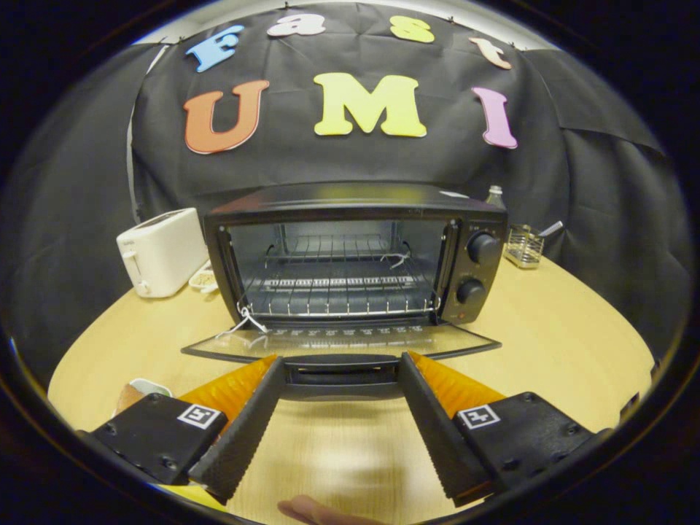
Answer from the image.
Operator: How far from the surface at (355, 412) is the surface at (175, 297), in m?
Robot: Around 0.404 m, point to point.
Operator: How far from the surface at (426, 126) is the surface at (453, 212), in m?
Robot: Around 0.582 m, point to point.
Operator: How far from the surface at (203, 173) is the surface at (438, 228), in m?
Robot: Around 0.692 m, point to point.
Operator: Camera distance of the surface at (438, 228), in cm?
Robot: Somewhere near 24.5 cm.
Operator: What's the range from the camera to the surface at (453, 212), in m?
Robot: The camera is 0.215 m from the surface at (453, 212).
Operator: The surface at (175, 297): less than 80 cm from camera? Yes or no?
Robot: yes
